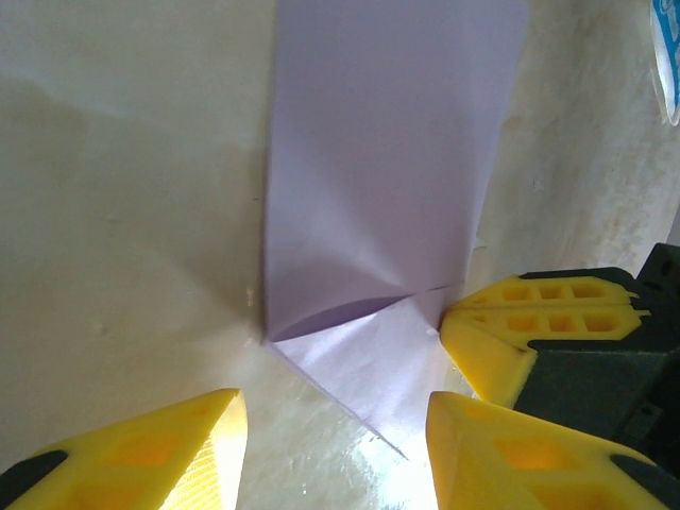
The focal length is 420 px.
closest to cam between the spot at pixel (235,142) and the spot at pixel (587,298)? Use a full sentence. Of the spot at pixel (235,142) and the spot at pixel (587,298), nearest the camera position is the spot at pixel (235,142).
From this vantage point, how far off is the spot at pixel (400,251)? A rough figure will do. Use a full sentence. From where the picture was taken, the spot at pixel (400,251) is about 13 cm away.
camera to the spot at pixel (675,326) distance pls
A rough figure will do. Use a full sentence. The distance between the camera and the spot at pixel (675,326) comes out to 13 cm.
